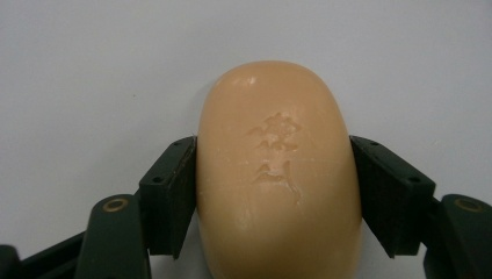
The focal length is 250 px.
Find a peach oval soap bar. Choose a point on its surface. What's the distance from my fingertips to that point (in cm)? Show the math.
Where the fingertips would meet: at (267, 156), depth ≈ 11.4 cm
Peach oval soap bar: at (279, 201), depth ≈ 6.9 cm
Forward = object depth − fingertip depth = 6.9 − 11.4 = -4.5 cm
Right of the fingertips ≈ -0.1 cm
Down from the fingertips ≈ 0.9 cm
Straight-line distance = √(forward² + right² + down²) = √((-4.5)² + (-0.1)² + 0.9²) = 4.6 cm
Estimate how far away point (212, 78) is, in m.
0.126
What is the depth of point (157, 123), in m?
0.117
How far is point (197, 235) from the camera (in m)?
0.091
